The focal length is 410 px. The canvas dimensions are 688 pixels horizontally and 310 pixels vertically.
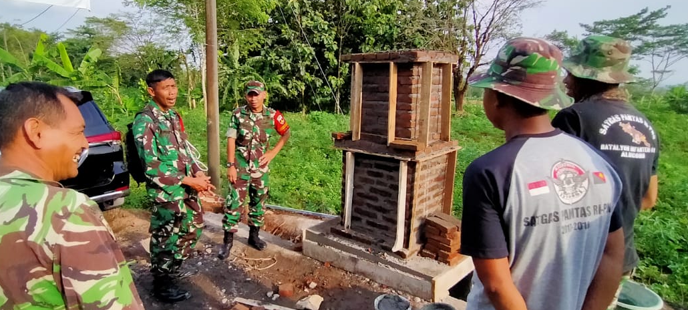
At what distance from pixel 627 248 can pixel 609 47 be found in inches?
37.4

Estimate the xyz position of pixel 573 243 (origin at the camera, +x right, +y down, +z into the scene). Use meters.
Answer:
(0.73, 0.28, 1.36)

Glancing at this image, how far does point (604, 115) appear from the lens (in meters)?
1.91

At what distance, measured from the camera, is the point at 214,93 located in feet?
19.0

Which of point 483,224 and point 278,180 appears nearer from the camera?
point 483,224

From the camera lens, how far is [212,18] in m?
5.54

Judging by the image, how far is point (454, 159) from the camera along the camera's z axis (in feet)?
13.7

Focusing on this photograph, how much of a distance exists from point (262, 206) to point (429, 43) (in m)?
10.7

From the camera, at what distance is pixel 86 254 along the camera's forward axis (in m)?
1.00

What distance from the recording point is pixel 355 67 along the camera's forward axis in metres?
3.85

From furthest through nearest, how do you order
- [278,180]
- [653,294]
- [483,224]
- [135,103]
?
[135,103] > [278,180] > [653,294] > [483,224]

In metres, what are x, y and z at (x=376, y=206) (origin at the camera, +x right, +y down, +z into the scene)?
(0.30, 0.50, 3.96)

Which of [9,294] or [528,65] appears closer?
[9,294]

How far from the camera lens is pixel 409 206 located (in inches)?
148

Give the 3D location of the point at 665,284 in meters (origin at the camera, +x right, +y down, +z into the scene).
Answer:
(3.07, 1.25, 4.16)

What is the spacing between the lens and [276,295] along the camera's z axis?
142 inches

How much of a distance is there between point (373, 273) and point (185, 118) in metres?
10.4

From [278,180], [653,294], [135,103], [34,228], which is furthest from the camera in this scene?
[135,103]

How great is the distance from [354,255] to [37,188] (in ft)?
10.5

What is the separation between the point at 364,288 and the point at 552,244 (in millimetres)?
2599

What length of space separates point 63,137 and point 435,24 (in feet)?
45.1

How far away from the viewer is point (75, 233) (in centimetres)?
99

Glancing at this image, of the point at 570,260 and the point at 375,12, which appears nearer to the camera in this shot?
the point at 570,260
